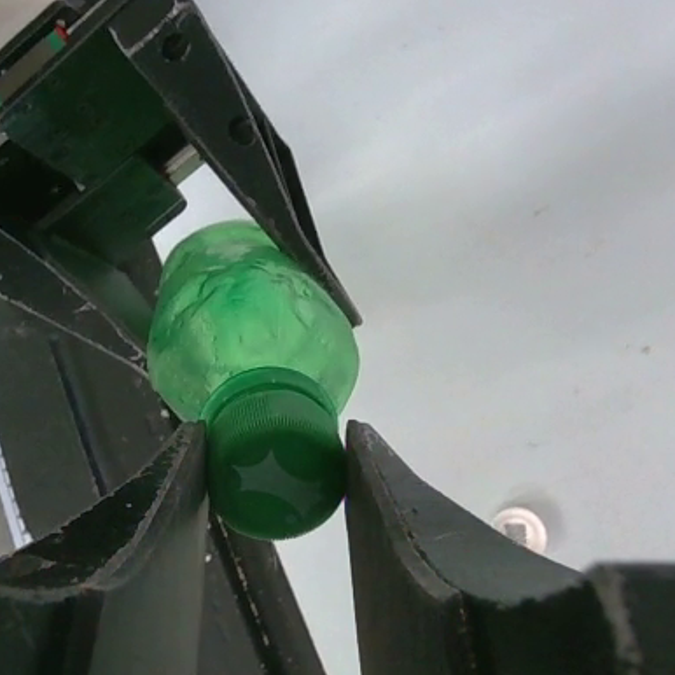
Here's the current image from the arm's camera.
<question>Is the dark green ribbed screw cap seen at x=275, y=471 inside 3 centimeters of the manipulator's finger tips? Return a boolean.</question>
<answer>true</answer>
